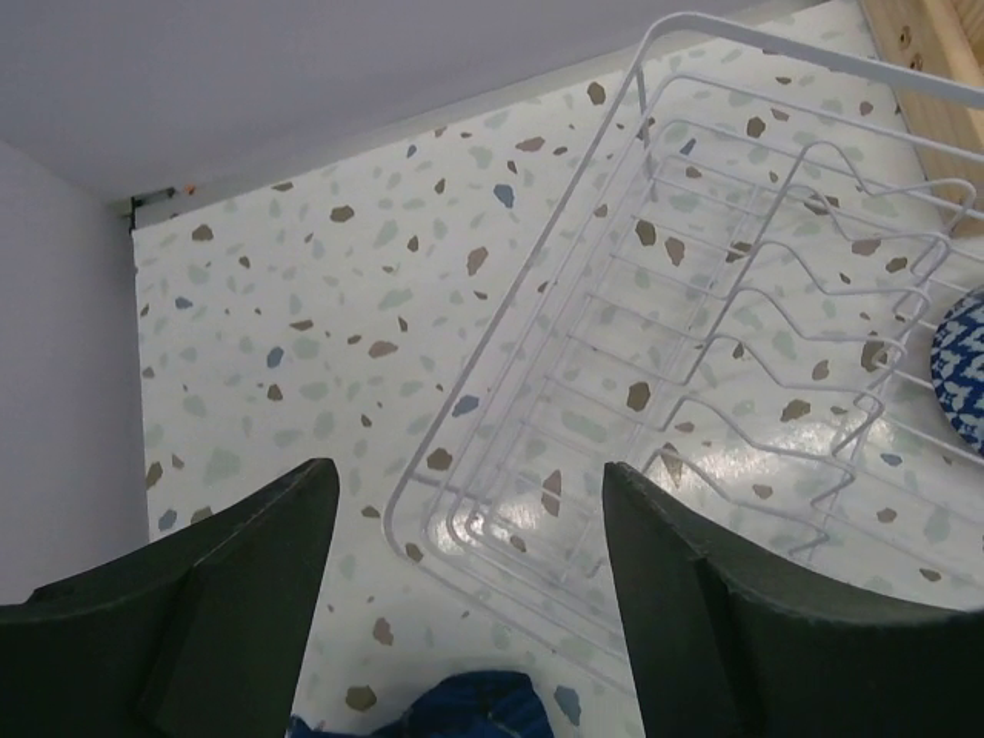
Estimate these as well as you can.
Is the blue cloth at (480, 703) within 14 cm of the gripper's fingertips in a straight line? no
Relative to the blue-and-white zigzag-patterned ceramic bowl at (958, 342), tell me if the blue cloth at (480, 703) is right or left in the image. left
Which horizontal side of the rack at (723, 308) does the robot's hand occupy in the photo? left
